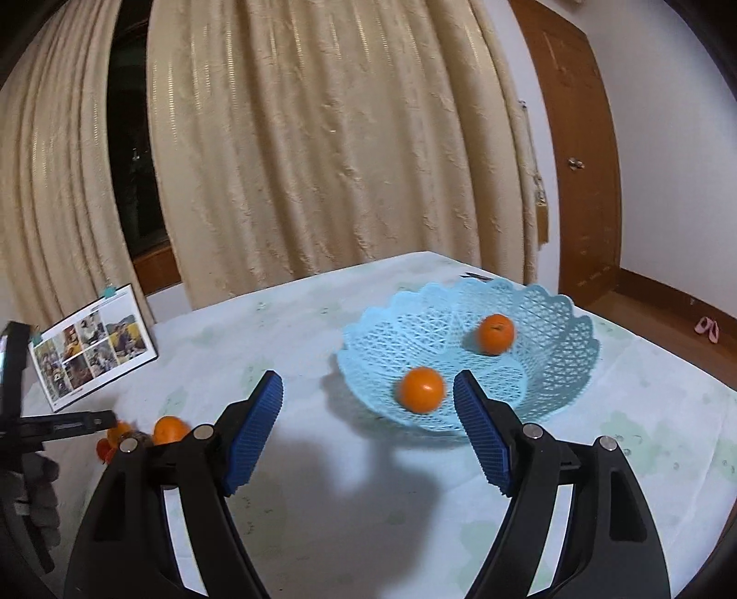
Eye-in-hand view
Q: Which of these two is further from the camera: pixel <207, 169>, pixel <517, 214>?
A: Pixel <517, 214>.
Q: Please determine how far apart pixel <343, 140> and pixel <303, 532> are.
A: 74.4cm.
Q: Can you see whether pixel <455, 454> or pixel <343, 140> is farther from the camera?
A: Pixel <343, 140>.
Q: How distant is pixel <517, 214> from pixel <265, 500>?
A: 102.2cm.
